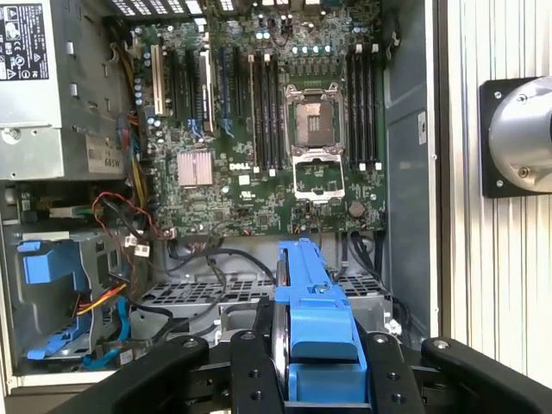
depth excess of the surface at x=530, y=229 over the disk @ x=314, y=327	386 mm
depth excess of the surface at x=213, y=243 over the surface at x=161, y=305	76 mm
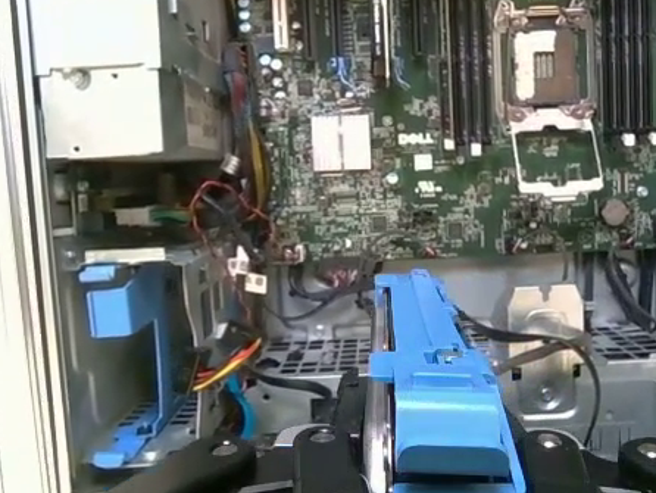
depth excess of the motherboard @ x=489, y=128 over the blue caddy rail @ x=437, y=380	322 mm
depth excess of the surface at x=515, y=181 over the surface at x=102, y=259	114 mm
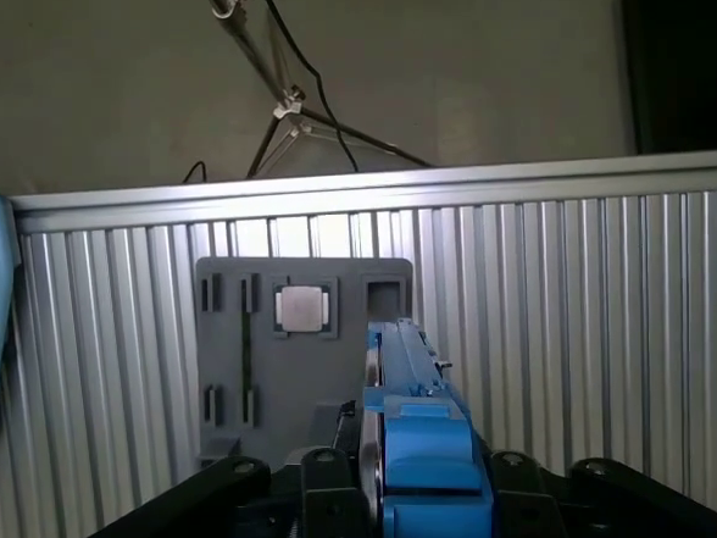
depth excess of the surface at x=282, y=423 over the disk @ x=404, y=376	308 mm
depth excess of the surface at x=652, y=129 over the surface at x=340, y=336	695 mm
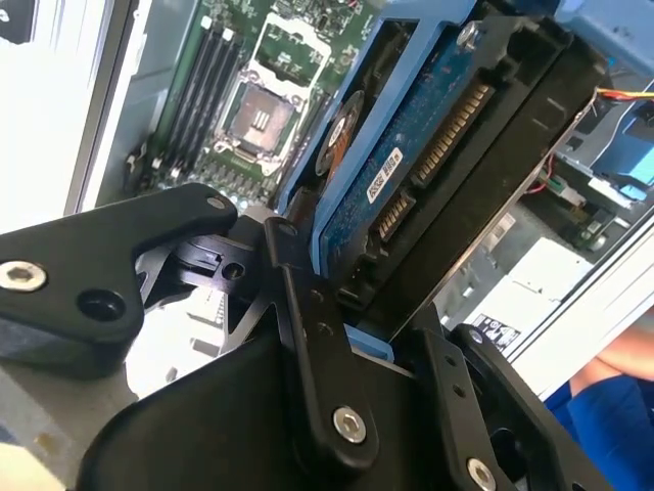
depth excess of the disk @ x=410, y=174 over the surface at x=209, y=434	34 mm
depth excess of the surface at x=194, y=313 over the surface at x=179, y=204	269 mm
